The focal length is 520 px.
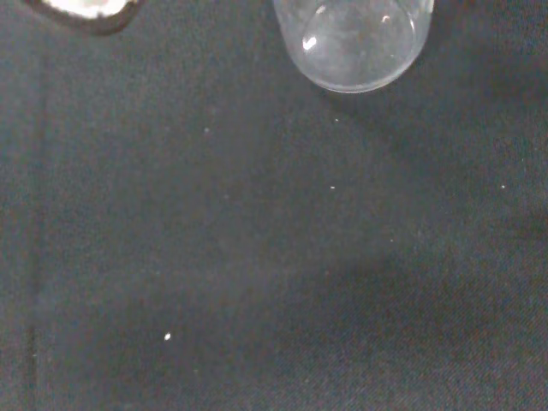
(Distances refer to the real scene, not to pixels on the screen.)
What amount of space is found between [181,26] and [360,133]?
8.4cm

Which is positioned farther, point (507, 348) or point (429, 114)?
point (429, 114)

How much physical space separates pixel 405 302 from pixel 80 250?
11.3 cm

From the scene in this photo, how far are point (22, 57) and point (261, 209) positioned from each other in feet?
0.399

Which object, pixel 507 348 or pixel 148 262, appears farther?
pixel 148 262

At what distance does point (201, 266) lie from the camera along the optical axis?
0.582 feet

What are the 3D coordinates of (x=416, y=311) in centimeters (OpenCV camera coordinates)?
(4.3, 3.2, 16.2)

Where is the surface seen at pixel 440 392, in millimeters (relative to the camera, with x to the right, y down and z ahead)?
(48, 55, 154)

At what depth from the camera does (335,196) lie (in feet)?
0.578

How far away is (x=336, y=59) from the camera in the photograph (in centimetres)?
18.6

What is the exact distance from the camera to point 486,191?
0.168 meters

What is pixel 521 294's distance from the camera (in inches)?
6.23

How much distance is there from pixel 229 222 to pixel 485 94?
0.097 meters

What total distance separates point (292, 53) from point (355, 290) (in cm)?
9.0

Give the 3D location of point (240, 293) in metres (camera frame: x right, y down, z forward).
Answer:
(-0.012, 0.029, 0.172)

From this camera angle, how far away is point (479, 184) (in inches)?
6.66

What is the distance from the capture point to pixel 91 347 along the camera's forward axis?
0.577ft

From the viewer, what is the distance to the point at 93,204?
0.627 ft

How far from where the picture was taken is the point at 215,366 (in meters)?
0.167

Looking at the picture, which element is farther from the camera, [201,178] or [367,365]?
[201,178]

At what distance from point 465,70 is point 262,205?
3.29 inches
